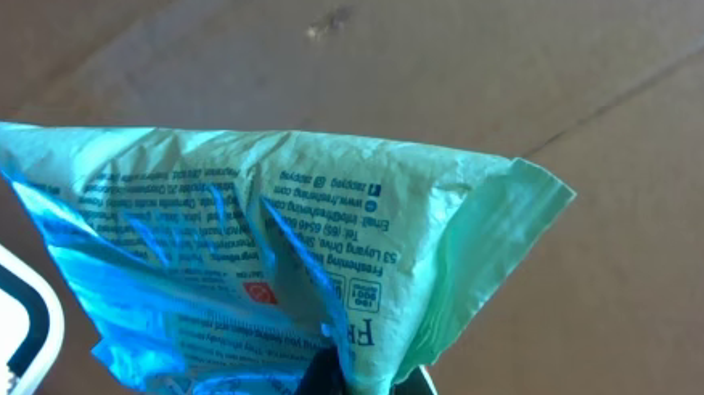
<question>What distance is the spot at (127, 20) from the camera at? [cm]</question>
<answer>22.4 cm.</answer>
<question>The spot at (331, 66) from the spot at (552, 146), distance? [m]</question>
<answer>0.108 m.</answer>
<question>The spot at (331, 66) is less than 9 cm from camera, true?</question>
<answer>Nope.</answer>
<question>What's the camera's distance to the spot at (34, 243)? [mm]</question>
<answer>257 mm.</answer>
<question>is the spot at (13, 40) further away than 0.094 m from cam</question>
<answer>Yep.</answer>
